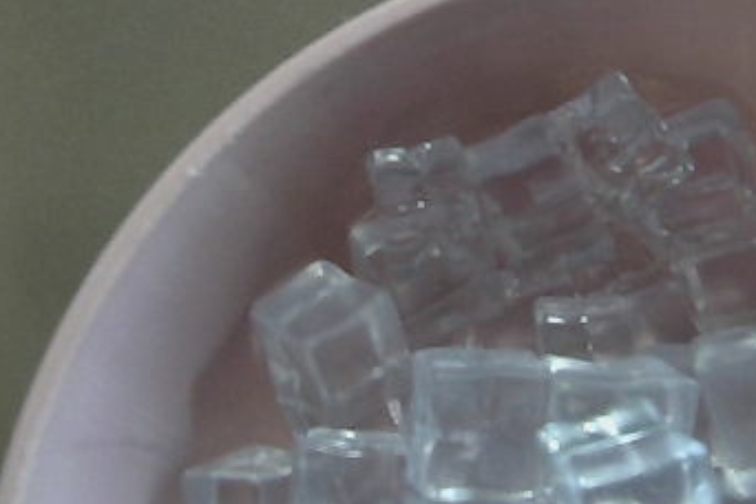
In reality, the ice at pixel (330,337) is 0.026 meters wide.
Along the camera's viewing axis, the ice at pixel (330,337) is 0.192 meters out.
